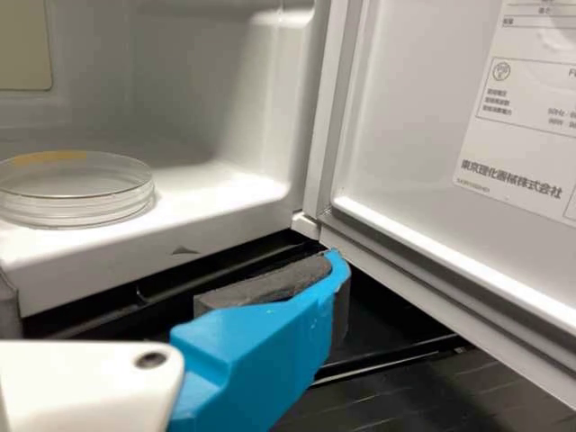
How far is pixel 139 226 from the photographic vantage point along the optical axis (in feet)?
0.818

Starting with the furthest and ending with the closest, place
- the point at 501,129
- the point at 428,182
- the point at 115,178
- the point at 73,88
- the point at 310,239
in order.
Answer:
1. the point at 73,88
2. the point at 310,239
3. the point at 115,178
4. the point at 428,182
5. the point at 501,129

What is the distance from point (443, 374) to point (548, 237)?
11.1cm

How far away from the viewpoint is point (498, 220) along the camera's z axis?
20.5 cm

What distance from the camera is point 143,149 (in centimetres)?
41.2

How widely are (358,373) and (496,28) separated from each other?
0.667ft

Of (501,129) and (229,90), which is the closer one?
(501,129)

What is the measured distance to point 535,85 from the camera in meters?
0.182

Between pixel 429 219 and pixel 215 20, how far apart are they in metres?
0.251

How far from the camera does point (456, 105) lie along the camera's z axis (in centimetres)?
21.5

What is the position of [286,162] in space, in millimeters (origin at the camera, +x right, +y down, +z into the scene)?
(2, -40, 328)

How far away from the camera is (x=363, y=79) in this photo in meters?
0.269

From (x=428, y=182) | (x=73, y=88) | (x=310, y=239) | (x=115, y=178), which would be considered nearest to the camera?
(x=428, y=182)

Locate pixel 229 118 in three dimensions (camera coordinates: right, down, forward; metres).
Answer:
(-0.049, -0.084, 0.363)

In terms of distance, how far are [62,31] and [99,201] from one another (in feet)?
0.889

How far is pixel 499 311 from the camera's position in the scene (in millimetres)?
209

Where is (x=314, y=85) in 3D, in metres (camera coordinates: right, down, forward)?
(0.022, -0.095, 0.306)

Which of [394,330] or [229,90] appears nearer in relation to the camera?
[394,330]

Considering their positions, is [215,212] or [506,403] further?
[215,212]

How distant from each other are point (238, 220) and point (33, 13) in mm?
299

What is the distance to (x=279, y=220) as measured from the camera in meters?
0.336

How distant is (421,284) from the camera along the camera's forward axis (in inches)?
9.89
